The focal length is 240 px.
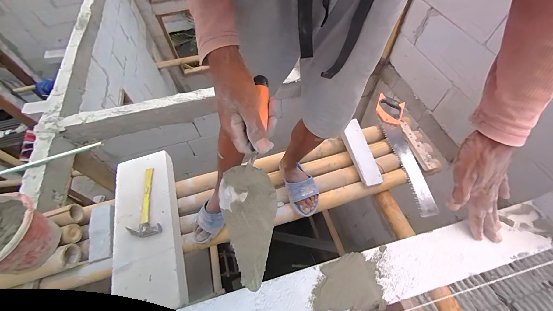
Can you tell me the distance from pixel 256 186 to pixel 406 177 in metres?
0.81

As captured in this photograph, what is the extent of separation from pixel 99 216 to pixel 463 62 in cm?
165.9

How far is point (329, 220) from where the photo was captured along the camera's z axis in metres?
2.35

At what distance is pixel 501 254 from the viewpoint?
368 mm

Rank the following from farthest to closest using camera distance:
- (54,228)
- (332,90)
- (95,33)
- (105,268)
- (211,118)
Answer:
(95,33)
(211,118)
(105,268)
(54,228)
(332,90)

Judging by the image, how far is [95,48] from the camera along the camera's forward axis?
180.2 cm

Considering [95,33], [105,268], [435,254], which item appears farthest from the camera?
[95,33]

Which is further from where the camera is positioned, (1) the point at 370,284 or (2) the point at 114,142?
(2) the point at 114,142

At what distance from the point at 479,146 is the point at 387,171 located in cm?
68.0

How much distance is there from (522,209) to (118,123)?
1.60m

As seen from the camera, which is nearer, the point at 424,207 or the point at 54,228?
the point at 54,228

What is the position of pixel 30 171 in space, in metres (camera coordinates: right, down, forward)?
(-1.189, 0.077, 1.147)

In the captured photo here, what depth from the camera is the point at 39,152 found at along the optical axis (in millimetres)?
1179

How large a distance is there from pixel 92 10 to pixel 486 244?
2.69 metres

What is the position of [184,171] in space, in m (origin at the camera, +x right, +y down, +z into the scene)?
(-0.741, 0.132, 1.920)

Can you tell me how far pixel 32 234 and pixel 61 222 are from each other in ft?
0.59

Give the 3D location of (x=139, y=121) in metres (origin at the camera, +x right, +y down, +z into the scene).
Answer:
(-0.773, -0.191, 1.333)

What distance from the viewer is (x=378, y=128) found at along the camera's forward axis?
1070 millimetres

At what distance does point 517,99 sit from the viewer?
286 millimetres

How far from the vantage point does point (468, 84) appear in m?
1.08

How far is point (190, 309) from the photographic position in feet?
1.13

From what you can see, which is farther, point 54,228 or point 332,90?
point 54,228

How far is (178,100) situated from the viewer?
1.38 metres
